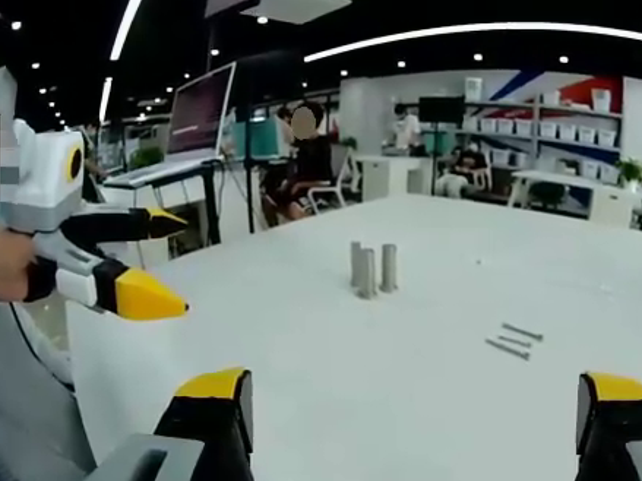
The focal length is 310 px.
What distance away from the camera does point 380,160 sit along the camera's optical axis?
3.60 m

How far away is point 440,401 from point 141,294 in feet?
0.77

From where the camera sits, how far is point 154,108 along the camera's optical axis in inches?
207.98

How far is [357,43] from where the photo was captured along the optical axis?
13.817 feet

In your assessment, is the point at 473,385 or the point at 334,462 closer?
the point at 334,462

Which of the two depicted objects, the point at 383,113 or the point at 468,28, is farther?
the point at 383,113

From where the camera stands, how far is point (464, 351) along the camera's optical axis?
275 millimetres

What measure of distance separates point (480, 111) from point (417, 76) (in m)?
1.52

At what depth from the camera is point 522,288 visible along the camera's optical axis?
379mm

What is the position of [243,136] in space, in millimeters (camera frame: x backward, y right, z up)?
(-1929, -539, 667)

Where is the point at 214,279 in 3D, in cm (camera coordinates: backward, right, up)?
(-47.7, -17.5, -6.2)

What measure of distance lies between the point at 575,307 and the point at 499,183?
5.27 metres

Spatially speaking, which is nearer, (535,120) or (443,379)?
(443,379)

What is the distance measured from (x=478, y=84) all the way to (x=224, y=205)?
5059 mm

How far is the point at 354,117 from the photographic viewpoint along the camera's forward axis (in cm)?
613.4

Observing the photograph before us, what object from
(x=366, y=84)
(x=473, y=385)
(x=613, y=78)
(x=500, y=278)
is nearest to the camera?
(x=473, y=385)

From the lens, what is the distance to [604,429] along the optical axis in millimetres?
58

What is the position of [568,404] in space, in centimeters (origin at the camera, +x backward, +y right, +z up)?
(-17.1, 19.7, -14.5)

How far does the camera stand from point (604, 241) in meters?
0.54

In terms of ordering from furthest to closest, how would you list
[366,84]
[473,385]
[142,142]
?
1. [366,84]
2. [142,142]
3. [473,385]

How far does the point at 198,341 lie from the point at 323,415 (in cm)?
17.5

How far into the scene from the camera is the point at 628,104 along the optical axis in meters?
2.77

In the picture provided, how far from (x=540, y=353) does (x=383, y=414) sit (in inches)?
7.05
